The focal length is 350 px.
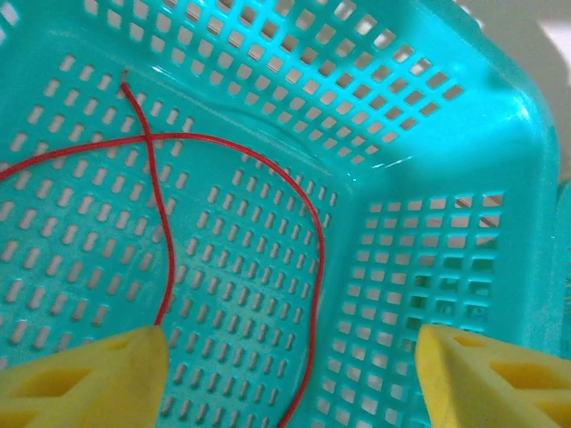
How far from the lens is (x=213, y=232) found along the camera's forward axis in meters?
0.189

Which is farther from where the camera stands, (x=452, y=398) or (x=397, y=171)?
(x=397, y=171)

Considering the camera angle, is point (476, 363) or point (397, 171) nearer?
point (476, 363)

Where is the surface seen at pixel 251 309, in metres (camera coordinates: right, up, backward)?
(-0.019, -0.053, -0.193)

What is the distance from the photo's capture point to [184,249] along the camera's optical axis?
0.595ft

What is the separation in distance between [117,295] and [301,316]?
10.0 cm

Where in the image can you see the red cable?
(321, 247)

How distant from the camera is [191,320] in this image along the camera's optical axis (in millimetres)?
178

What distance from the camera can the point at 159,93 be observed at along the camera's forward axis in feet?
0.605

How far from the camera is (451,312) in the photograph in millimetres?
155

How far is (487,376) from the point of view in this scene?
2.53 inches

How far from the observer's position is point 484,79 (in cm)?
14.9

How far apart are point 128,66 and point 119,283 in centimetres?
10.9

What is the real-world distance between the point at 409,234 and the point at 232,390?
0.411 feet

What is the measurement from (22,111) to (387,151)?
7.22 inches

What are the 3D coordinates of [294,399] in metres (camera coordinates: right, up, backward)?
(0.005, -0.103, -0.194)

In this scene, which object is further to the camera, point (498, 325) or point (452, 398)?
point (498, 325)

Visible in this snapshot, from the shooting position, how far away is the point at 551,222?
0.149 meters
